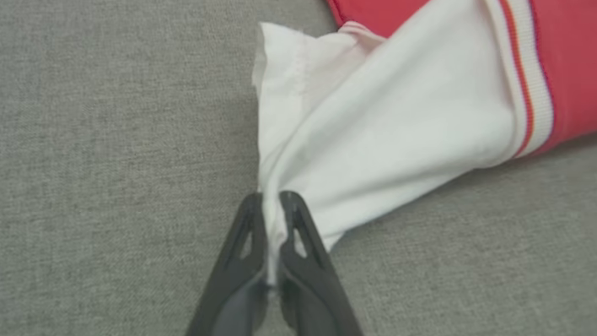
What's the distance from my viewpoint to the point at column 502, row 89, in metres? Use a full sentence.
The distance from the camera to the point at column 502, row 89 is 0.150 m.

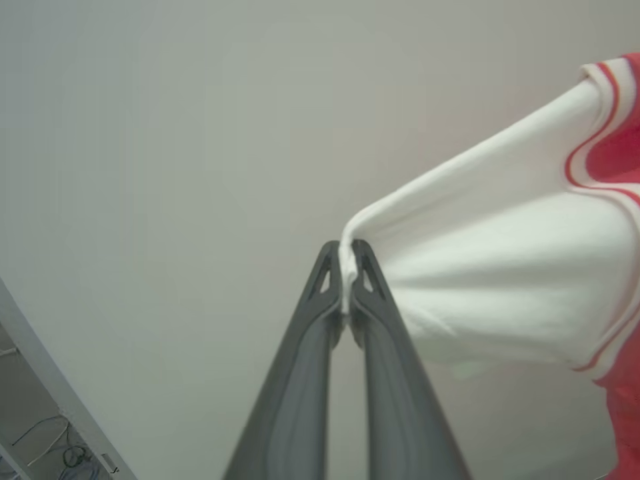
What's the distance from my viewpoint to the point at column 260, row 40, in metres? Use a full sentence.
The distance from the camera to the point at column 260, row 40 is 0.251 m.

